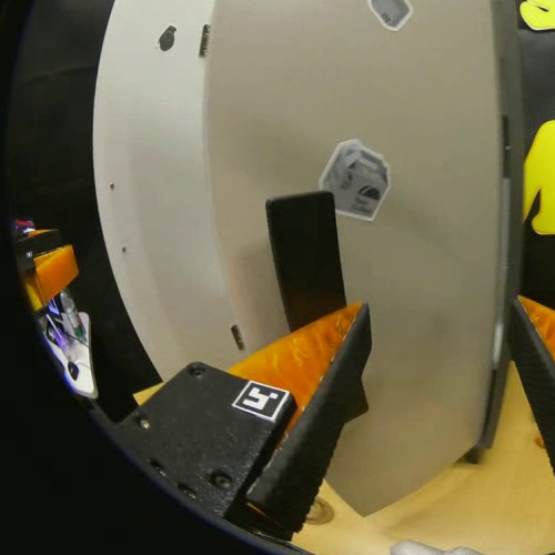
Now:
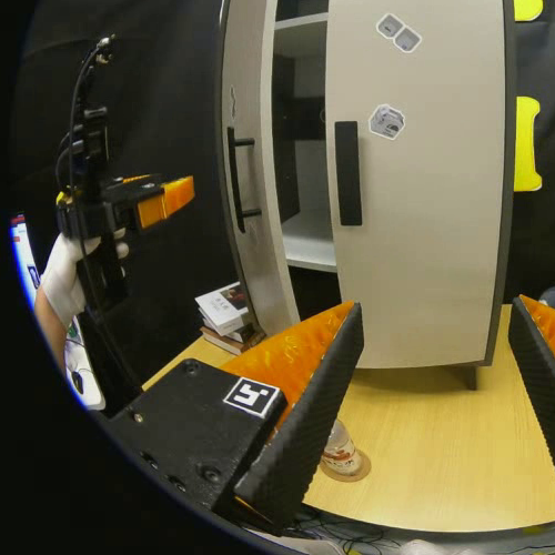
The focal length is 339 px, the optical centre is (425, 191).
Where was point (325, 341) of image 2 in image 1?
on the gripper
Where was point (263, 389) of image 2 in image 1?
on the gripper
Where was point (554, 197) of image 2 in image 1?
out of view
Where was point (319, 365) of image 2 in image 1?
on the gripper
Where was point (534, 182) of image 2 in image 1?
out of view
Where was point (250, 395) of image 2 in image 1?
on the gripper
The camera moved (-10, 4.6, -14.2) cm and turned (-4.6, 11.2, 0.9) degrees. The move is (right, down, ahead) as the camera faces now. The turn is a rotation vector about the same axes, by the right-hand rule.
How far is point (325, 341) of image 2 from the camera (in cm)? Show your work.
Match in image 1: it moves with the camera, so can't triangulate
Depth: about 11.5 cm
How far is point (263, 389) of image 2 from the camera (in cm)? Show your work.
Match in image 1: it moves with the camera, so can't triangulate
Depth: about 6.8 cm
